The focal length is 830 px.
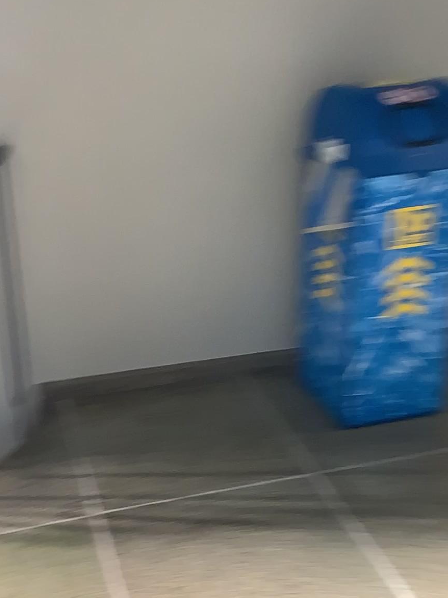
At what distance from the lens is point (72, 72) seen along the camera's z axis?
2.58 metres

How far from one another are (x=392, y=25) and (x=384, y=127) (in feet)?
1.94

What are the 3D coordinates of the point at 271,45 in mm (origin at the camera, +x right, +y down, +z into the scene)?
(154, -827, 2734)

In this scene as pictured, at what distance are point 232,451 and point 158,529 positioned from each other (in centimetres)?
44

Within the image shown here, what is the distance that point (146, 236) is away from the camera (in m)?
2.85

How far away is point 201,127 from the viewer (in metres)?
2.76

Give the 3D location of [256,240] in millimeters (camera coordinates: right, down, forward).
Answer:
(113, -208, 2973)

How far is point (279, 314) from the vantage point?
3128 millimetres

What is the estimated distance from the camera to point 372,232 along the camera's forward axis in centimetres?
252

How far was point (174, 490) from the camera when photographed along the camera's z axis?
95.9 inches

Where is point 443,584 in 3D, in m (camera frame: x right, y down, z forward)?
(0.54, 0.71, 2.09)

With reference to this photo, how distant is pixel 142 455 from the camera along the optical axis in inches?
103

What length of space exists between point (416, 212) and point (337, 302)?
15.0 inches

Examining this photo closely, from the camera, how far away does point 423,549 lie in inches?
87.0

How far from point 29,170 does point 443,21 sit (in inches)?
58.4

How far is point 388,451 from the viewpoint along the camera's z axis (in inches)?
104

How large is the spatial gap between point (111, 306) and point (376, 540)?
1213 millimetres
